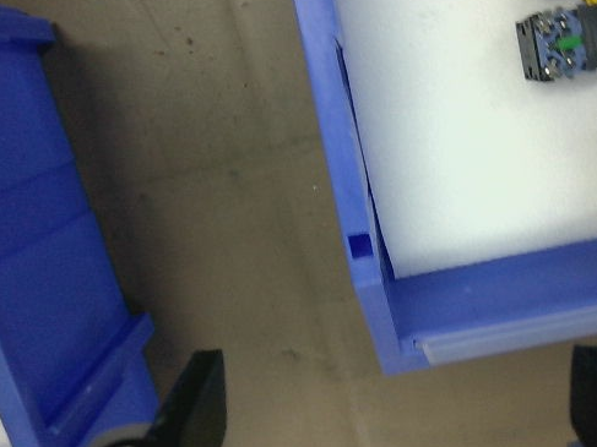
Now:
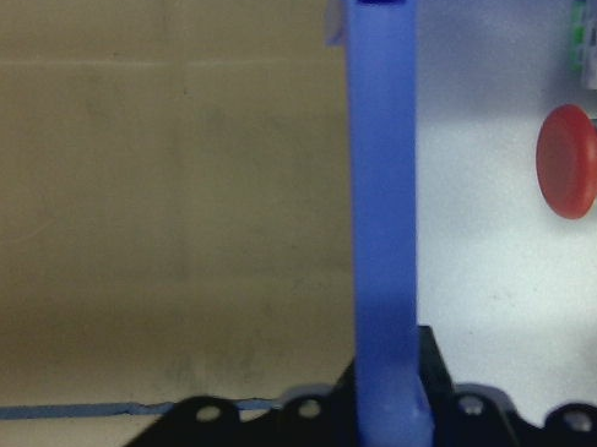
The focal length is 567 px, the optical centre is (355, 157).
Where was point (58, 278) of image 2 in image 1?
out of view
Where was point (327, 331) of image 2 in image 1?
out of view
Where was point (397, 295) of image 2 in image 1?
moved
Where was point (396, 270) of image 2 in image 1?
moved
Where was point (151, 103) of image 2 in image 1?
out of view
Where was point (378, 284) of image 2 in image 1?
moved
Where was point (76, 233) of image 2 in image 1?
out of view
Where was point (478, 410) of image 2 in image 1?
on the gripper
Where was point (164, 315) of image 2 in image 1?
out of view
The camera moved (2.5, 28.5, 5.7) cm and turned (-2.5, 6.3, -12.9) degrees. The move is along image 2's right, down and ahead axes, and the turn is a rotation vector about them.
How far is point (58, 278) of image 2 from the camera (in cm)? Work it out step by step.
In image 1: out of view, so can't triangulate
Estimated depth ≈ 36.0 cm
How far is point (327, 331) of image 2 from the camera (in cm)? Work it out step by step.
In image 1: out of view, so can't triangulate
Estimated depth ≈ 38.3 cm
